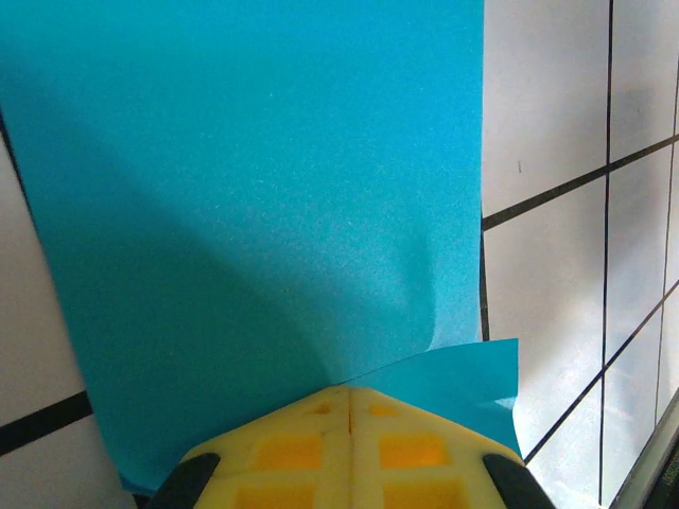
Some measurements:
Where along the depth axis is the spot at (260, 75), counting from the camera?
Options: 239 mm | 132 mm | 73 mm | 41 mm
73 mm
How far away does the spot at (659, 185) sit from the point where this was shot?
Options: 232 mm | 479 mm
232 mm
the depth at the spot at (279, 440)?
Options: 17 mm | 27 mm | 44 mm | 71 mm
71 mm
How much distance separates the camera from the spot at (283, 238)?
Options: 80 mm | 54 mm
80 mm
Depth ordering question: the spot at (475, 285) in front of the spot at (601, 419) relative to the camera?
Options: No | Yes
Yes
